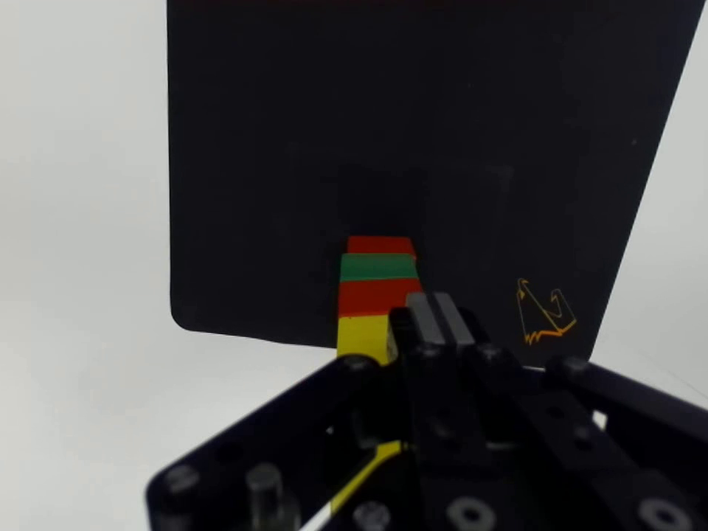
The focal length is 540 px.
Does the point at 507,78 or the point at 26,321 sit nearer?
the point at 507,78

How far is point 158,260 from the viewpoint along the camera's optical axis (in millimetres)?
443

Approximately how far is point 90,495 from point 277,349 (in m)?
0.26

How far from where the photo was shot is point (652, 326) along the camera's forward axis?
459mm

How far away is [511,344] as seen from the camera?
0.46 meters

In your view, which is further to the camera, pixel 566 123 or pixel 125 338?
pixel 125 338

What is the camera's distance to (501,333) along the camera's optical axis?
0.46 metres

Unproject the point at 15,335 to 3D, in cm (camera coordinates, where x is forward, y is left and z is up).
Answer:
(46.8, 29.9, -6.2)

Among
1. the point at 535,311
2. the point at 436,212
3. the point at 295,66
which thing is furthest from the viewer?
the point at 535,311

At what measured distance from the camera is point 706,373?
1.554 feet

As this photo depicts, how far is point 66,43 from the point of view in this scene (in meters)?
0.39

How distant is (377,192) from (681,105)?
0.747 ft

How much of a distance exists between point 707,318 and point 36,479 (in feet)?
2.07

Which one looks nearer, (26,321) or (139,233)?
(139,233)

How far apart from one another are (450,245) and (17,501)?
49.5 centimetres

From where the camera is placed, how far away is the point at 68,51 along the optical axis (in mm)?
388

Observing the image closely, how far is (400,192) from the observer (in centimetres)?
41.9

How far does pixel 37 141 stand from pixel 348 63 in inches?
9.73

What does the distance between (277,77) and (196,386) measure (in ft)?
0.91

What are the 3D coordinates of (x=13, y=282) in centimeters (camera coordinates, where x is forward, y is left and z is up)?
(45.0, 29.0, -1.4)

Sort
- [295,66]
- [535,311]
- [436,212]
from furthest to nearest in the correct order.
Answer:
[535,311]
[436,212]
[295,66]

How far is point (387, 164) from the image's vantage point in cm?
41.1

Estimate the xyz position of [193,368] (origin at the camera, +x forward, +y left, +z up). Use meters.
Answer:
(0.476, 0.143, -0.092)
